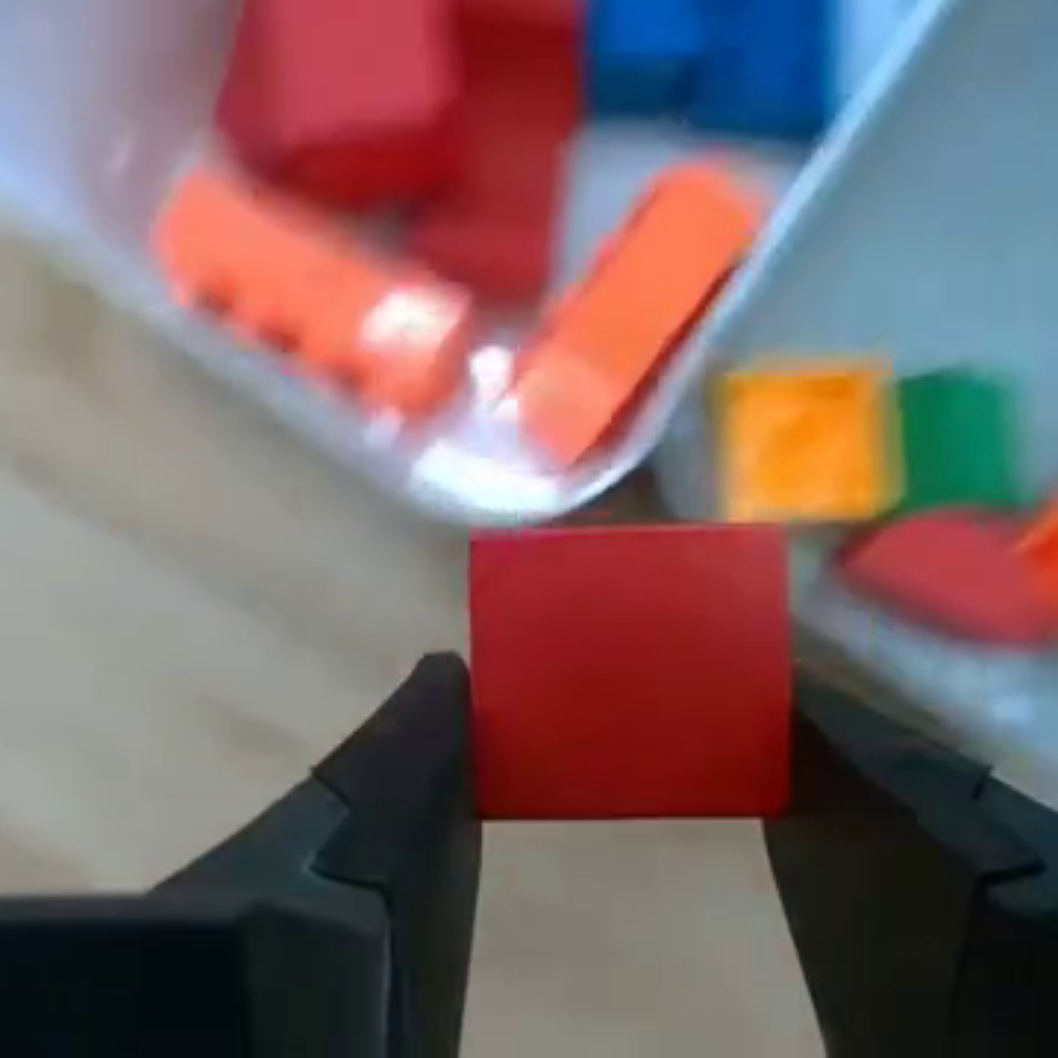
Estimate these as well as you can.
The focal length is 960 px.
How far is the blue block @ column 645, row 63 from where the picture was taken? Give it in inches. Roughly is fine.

8 inches

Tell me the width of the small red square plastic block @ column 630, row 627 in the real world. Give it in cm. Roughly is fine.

3 centimetres

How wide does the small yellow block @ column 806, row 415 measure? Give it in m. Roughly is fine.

0.04 metres

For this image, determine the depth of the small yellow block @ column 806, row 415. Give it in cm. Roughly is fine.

20 centimetres

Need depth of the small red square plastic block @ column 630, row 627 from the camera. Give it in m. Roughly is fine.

0.09 metres

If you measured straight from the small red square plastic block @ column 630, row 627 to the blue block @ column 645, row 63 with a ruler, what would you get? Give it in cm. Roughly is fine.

15 centimetres

